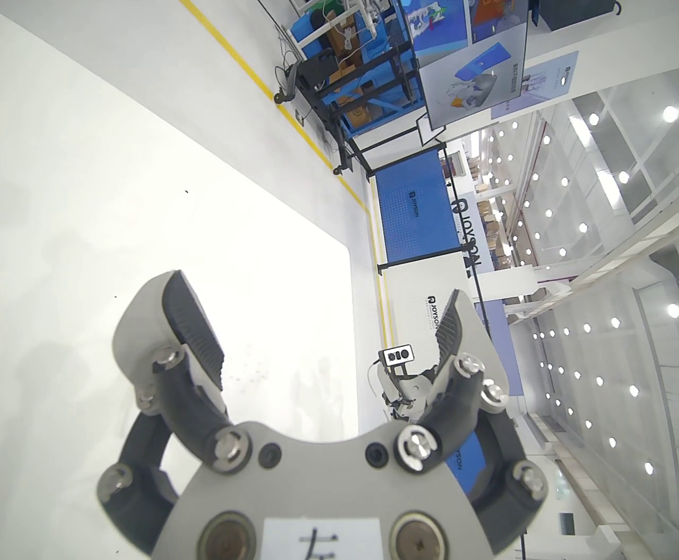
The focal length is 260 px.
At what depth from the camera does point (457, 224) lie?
3.053m

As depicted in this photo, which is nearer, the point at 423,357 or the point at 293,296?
the point at 293,296

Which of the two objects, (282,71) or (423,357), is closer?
(282,71)

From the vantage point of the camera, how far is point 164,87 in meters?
1.105

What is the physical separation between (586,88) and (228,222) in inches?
163.61

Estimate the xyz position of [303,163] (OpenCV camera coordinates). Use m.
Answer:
(-0.227, -0.996, 2.139)

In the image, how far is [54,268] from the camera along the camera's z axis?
0.221 meters

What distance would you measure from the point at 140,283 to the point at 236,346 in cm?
16.6

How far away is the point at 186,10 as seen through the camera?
126.5cm

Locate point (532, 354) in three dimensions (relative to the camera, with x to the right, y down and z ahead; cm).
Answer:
(495.0, 182.0, 597.0)

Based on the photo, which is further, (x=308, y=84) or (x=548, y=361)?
(x=548, y=361)

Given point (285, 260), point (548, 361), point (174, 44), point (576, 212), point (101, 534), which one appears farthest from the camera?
point (548, 361)

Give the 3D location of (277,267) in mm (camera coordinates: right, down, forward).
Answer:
(-106, -26, 514)

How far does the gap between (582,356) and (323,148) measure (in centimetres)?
656.1

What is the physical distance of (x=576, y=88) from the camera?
247.1 cm

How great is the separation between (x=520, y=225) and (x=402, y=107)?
5.616 metres

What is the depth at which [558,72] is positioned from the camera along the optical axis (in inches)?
91.46

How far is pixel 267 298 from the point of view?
0.476 m

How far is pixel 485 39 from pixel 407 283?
2.361m

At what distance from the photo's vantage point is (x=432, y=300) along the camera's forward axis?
3.012 m

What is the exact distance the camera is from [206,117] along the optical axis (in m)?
1.296

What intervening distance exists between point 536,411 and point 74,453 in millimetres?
8213

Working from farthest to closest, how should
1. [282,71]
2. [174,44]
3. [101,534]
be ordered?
[282,71] > [174,44] > [101,534]
